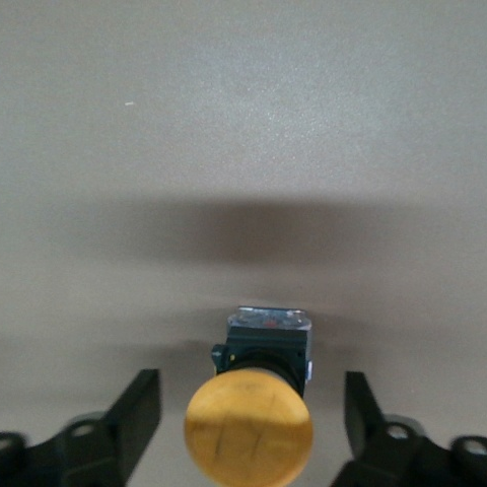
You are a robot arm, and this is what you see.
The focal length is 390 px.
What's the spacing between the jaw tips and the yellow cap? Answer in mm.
53 mm
